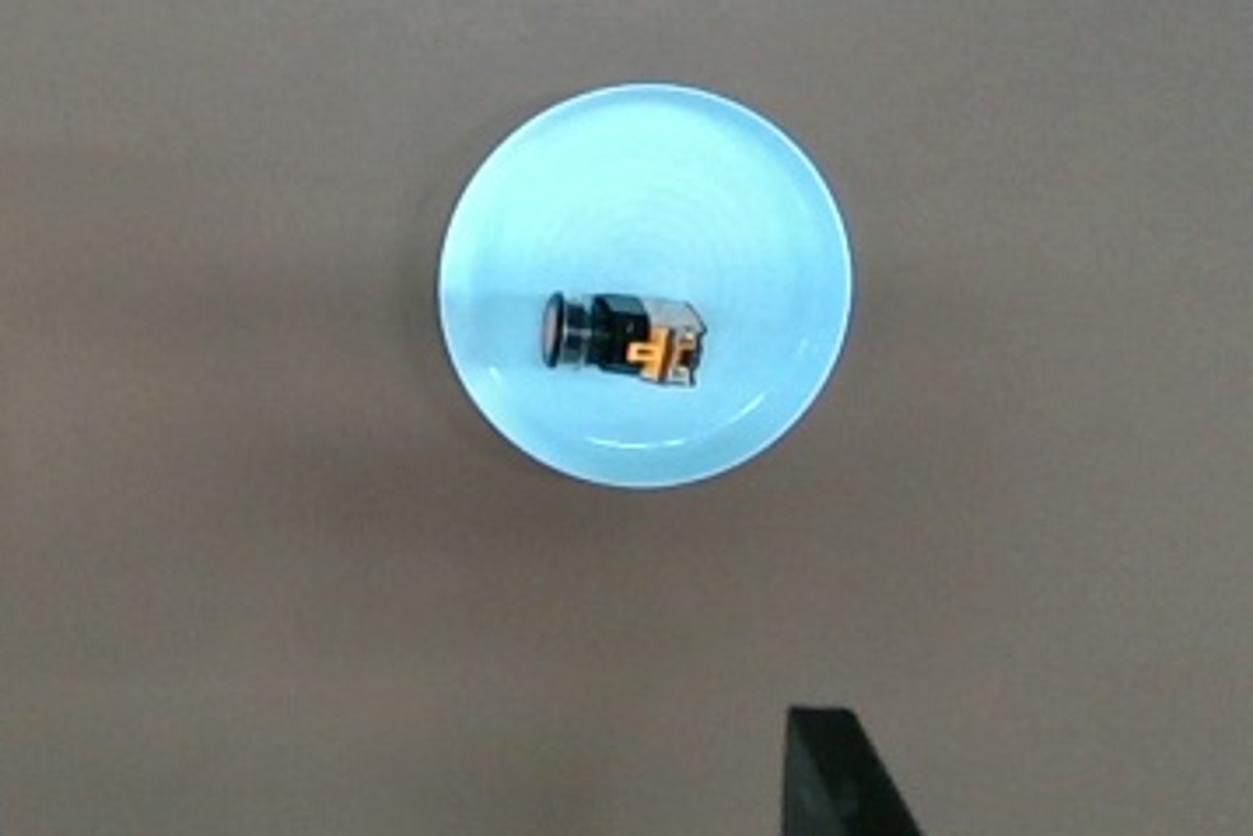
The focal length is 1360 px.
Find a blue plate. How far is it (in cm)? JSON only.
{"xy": [663, 190], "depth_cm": 61.9}
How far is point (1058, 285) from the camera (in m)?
0.627
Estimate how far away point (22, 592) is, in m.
0.654
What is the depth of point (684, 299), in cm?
62.8
